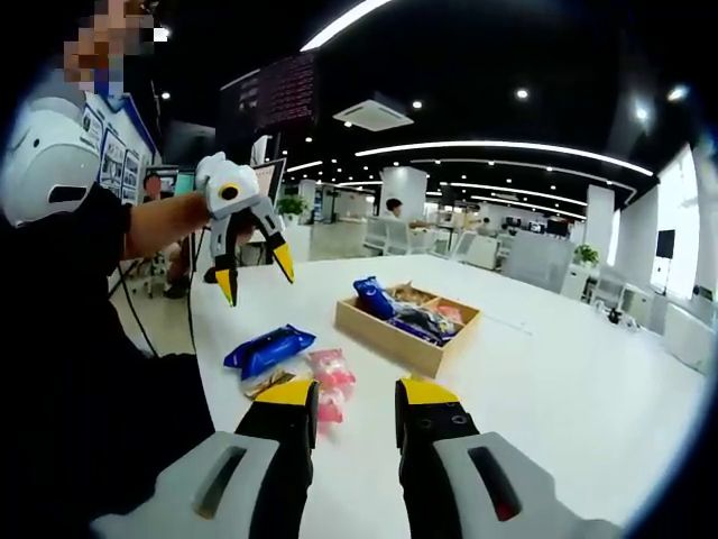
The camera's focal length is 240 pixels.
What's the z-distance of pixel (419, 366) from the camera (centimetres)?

I'd estimate 30.2 centimetres.

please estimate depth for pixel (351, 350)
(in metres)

It's roughly 0.340 metres from the lens.

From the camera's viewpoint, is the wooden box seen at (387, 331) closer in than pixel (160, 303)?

yep

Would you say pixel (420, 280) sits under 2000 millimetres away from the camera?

yep

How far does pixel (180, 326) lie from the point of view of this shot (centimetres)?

The camera is 153.4 centimetres from pixel (180, 326).

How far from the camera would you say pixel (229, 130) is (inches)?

The depth is 32.7 inches.

